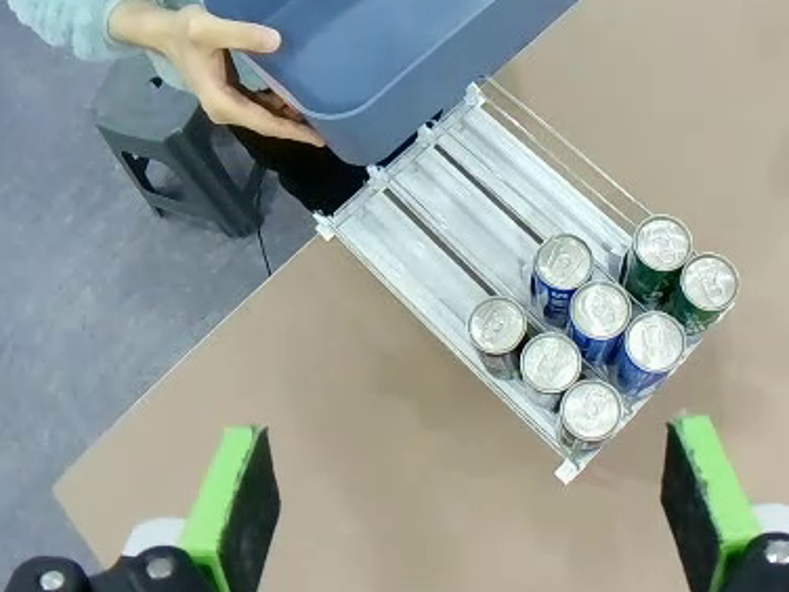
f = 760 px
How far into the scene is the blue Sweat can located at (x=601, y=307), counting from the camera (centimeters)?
Estimated at 61.9 cm.

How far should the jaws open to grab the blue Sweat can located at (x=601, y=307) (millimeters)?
I'd put it at 47 mm.

